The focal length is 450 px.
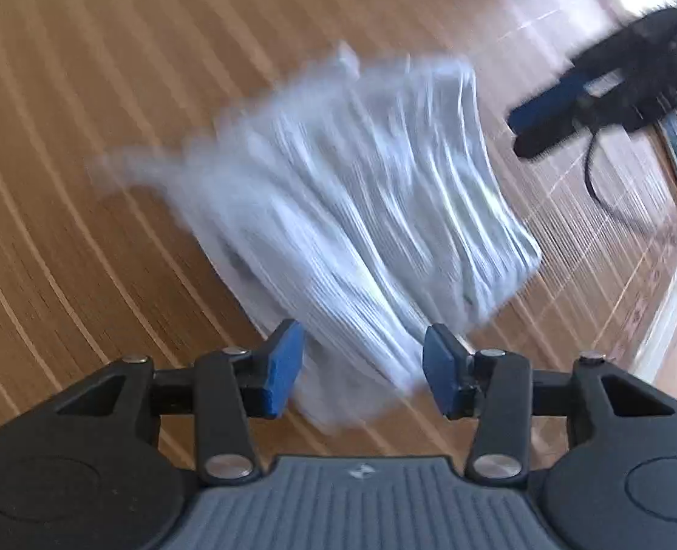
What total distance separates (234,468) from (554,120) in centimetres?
22.9

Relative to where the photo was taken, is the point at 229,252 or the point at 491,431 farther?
the point at 229,252

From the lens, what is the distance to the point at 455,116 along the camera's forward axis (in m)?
0.280

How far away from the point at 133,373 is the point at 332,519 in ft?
0.196

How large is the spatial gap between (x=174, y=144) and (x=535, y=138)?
0.202m

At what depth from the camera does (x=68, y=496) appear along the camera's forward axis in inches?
2.07

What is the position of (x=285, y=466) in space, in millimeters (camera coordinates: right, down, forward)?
(-9, 30, 67)

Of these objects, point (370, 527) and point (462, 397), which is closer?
point (370, 527)

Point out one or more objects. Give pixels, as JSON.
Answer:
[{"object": "pale ribbed garment", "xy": [365, 185]}]

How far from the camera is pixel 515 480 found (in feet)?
0.199

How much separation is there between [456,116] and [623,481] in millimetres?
268

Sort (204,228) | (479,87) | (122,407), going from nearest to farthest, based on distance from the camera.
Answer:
1. (122,407)
2. (204,228)
3. (479,87)

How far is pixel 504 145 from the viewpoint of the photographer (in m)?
0.348

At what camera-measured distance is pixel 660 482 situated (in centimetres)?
5.1

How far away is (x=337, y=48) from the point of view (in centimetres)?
29.2

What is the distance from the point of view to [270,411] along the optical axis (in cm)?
10.5

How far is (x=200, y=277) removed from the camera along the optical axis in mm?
233

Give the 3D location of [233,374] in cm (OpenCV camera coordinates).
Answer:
(-2.3, 2.2, 9.7)
